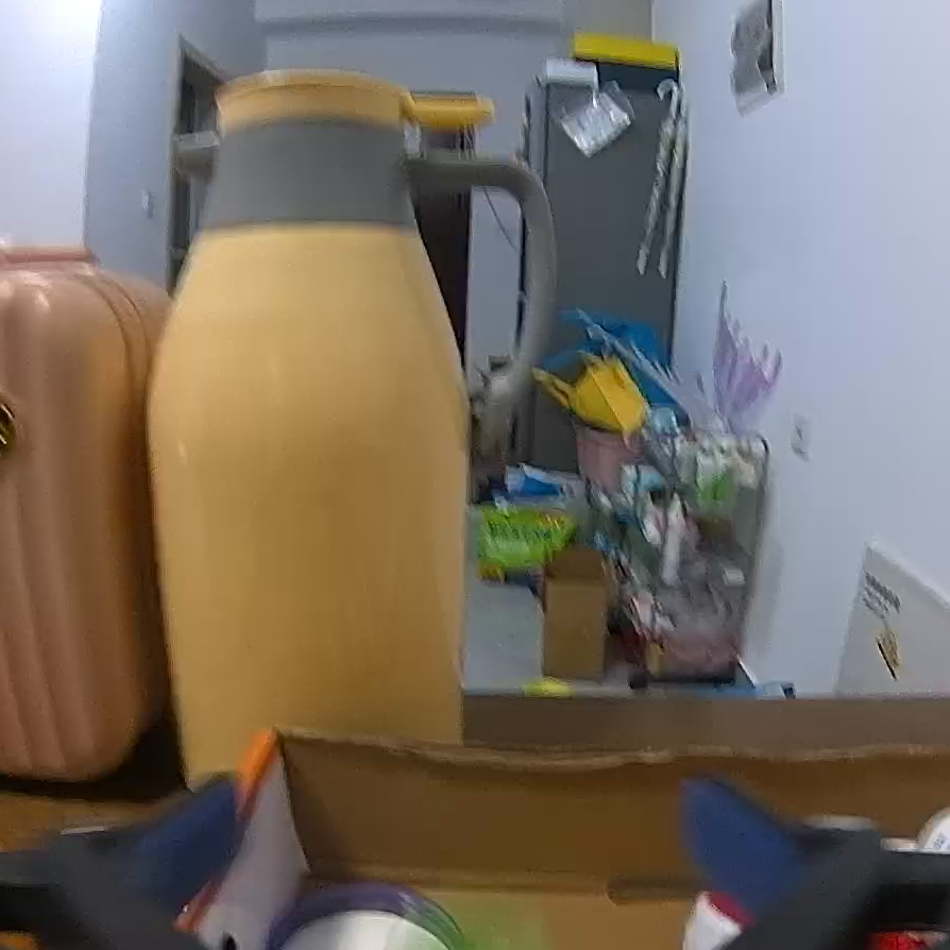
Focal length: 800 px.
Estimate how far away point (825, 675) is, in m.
1.523
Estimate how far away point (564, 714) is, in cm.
44.1
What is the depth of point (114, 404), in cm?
29.2
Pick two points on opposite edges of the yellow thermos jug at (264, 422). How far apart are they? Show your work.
Real span ≈ 13.2 cm
Edges: (149, 410), (466, 445)
Apparent span = √((466 − 149)² + (445 − 410)²) = 319 px
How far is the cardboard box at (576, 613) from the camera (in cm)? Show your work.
Real span ≈ 17.0 cm
Edges: (543, 613), (608, 613)
Apparent span = 608 − 543 = 65 px
Depth = focal length × real span ÷ apparent span = 800 × 17.0 ÷ 65 = 209.2 cm
